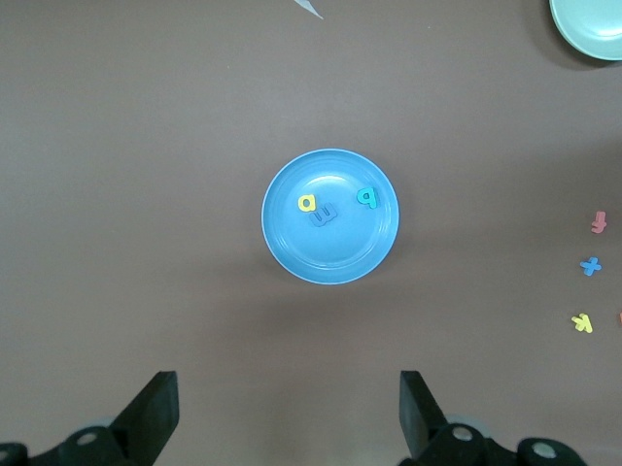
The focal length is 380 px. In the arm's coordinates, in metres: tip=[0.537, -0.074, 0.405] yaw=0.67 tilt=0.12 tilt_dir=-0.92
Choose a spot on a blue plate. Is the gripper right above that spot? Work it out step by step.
Blue plate: at (331, 211)
Where the gripper would land: (307, 223)
Offset right in the image ≈ 0.036 m
Offset up in the image ≈ 0.018 m
Image right, in the arm's axes = (cos(yaw), sin(yaw)) = (cos(0.67), sin(0.67)) = (0.784, 0.621)
Image up, in the arm's axes = (-sin(yaw), cos(yaw)) = (-0.621, 0.784)
Move = offset right × image right + offset up × image up = 0.036 × (0.784, 0.621) + 0.018 × (-0.621, 0.784) = (0.017, 0.036) m
New position = tip + move = (0.537, -0.074) + (0.017, 0.036) = (0.554, -0.038) m
Distance to move = √(0.017² + 0.036²) = 0.040 m
Lined up (within 0.02 m)? 0.040 ≥ 0.02, so no
